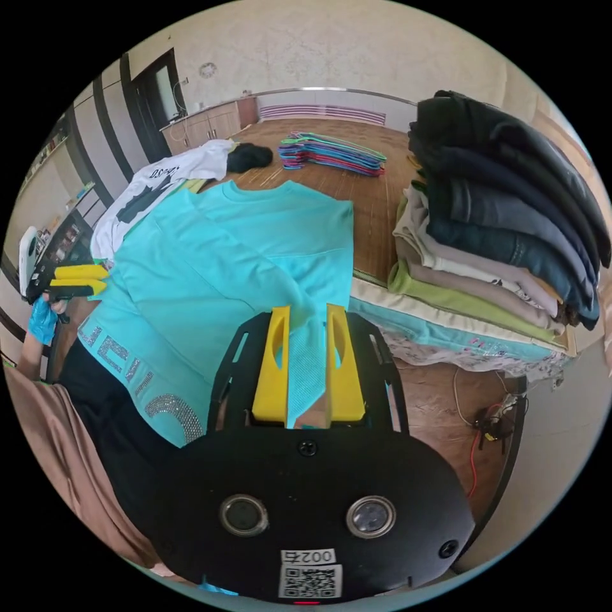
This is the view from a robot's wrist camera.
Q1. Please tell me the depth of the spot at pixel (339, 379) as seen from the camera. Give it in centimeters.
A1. 7.1 cm

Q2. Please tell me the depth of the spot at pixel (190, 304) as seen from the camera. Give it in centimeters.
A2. 27.1 cm

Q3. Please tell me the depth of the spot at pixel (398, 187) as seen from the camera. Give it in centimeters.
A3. 50.8 cm

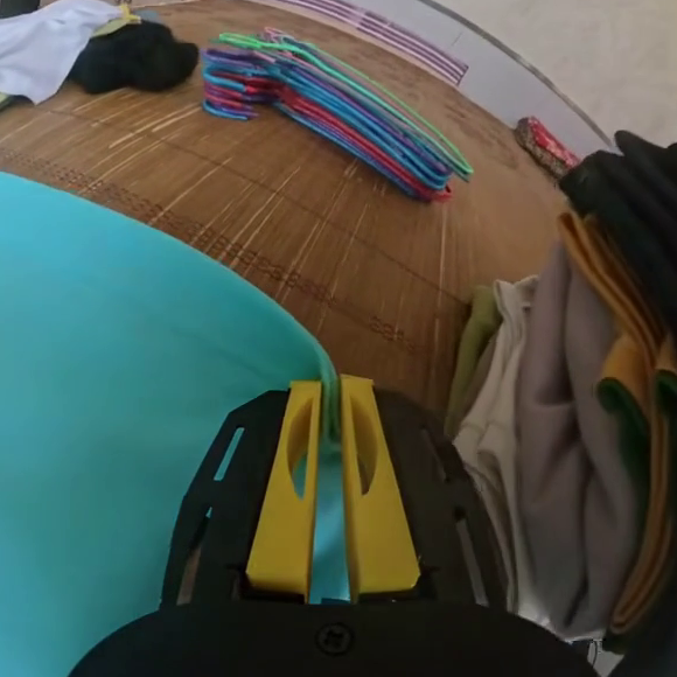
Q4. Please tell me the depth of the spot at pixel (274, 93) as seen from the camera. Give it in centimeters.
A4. 41.0 cm

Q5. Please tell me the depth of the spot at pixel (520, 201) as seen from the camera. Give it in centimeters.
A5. 79.2 cm

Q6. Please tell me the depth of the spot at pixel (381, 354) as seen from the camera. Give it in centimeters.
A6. 28.3 cm

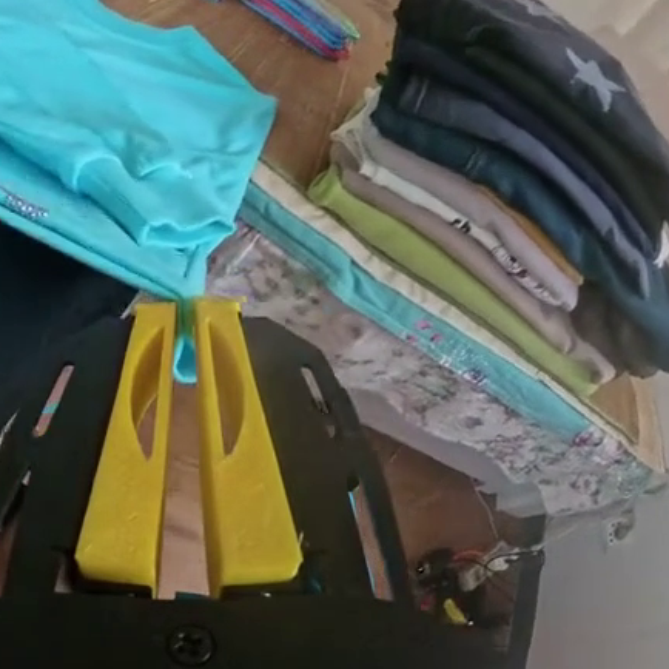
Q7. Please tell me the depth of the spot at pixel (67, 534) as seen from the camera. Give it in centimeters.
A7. 5.4 cm

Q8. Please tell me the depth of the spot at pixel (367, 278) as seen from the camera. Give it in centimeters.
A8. 65.8 cm

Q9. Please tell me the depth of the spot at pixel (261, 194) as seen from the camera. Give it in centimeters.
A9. 55.4 cm

